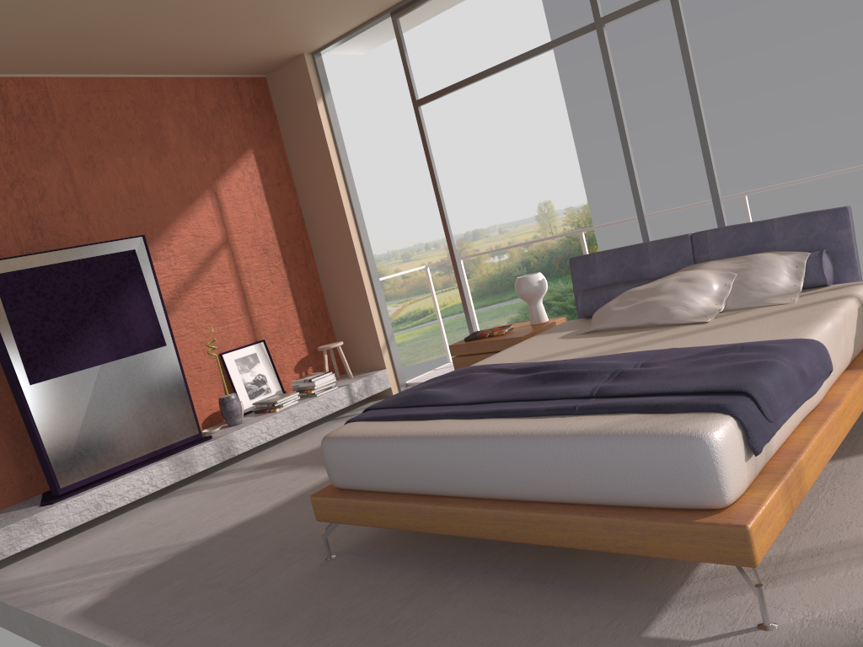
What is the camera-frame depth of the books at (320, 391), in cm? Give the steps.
Edge pixels: (299, 396), (337, 386)
True size across the line of sight ≈ 33.9 cm
Size in the image = √((337 - 299)² + (396 - 386)²) = 39 px
Focal length ≈ 750 px
Distance = focal length · true size / size in the image = 750 · 33.9 / 39 = 651.9 cm
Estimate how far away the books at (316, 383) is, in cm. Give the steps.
Edge pixels: (292, 389), (335, 378)
True size across the line of sight ≈ 38.9 cm
Size in the image = √((335 - 292)² + (389 - 378)²) = 44 px
Distance = focal length · true size / size in the image = 750 · 38.9 / 44 = 663.1 cm
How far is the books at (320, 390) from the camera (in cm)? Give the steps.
Edge pixels: (299, 396), (337, 386)
True size across the line of sight ≈ 33.8 cm
Size in the image = √((337 - 299)² + (396 - 386)²) = 39 px
Distance = focal length · true size / size in the image = 750 · 33.8 / 39 = 650.0 cm
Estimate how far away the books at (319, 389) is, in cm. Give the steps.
Edge pixels: (299, 394), (337, 386)
True size across the line of sight ≈ 33.4 cm
Size in the image = √((337 - 299)² + (394 - 386)²) = 39 px
Distance = focal length · true size / size in the image = 750 · 33.4 / 39 = 642.3 cm
